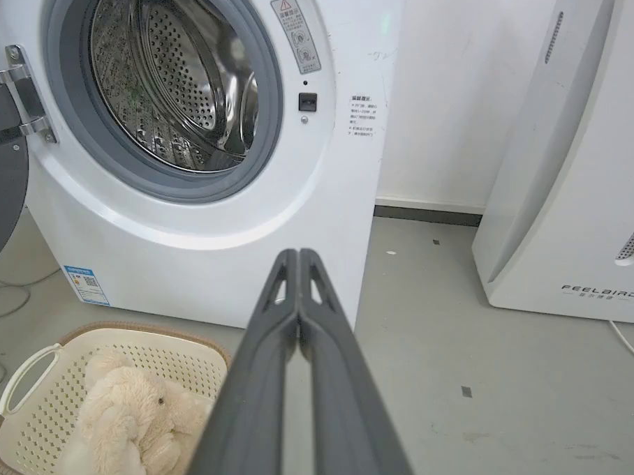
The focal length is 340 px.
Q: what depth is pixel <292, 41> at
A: about 38.3 cm
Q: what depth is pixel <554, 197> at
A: about 59.8 cm
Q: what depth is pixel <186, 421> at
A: about 44.8 cm
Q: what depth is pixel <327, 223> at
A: about 50.3 cm
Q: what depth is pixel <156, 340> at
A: about 54.3 cm
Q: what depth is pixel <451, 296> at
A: about 83.0 cm
